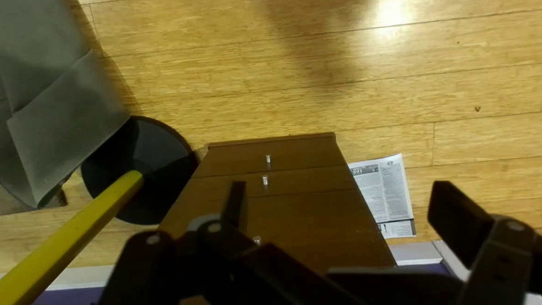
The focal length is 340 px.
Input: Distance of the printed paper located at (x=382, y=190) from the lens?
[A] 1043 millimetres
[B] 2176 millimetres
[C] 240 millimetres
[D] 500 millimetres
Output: A
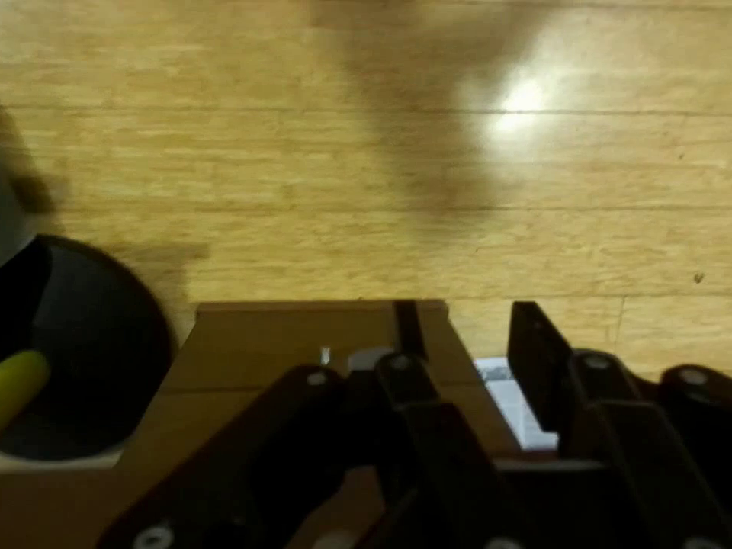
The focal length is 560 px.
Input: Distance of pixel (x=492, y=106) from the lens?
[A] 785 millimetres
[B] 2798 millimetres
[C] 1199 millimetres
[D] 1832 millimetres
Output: A
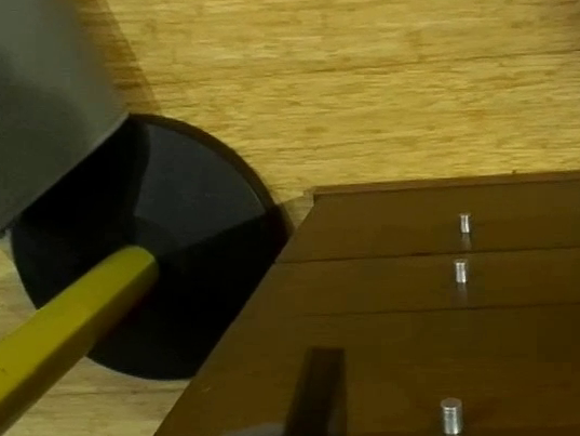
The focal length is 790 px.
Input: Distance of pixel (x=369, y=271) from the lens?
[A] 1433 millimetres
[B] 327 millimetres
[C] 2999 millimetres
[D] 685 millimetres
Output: D
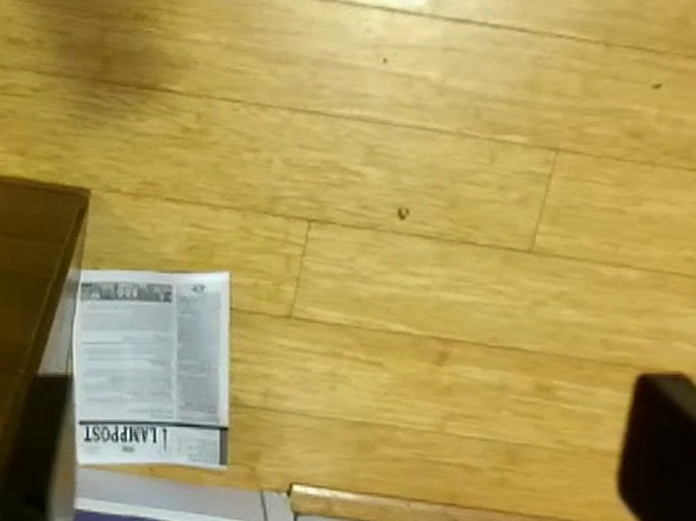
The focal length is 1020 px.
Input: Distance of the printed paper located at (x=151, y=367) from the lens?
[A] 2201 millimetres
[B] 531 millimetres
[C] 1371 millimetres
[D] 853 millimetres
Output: C
